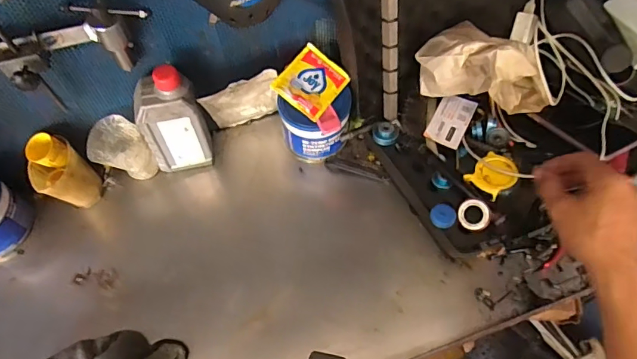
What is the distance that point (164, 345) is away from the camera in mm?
534

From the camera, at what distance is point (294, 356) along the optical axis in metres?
0.554

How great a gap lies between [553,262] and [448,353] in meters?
0.414

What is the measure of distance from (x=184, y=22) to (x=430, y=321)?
1.559 ft

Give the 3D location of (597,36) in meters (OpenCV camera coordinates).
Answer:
(0.361, -0.185, 0.586)

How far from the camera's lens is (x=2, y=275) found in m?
0.615

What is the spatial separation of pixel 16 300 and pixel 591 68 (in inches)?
32.97

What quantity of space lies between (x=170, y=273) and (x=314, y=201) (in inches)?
8.88

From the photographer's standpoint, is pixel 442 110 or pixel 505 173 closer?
pixel 505 173

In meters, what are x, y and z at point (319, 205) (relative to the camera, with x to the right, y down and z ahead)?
(0.002, 0.037, 0.659)

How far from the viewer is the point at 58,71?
543 millimetres

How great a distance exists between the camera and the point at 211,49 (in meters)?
0.601

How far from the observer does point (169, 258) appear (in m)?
0.640

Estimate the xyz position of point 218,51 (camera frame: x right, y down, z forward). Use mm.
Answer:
(-135, -173, 607)

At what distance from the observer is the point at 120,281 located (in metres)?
0.610

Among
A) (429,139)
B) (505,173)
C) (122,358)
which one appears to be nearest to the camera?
(122,358)

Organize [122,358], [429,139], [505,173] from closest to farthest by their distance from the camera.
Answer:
[122,358]
[505,173]
[429,139]

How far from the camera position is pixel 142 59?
1.851 ft

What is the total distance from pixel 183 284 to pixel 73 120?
0.874 feet

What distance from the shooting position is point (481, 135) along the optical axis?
627 mm

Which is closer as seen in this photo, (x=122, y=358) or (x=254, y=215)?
(x=122, y=358)

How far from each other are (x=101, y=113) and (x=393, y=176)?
0.416 m
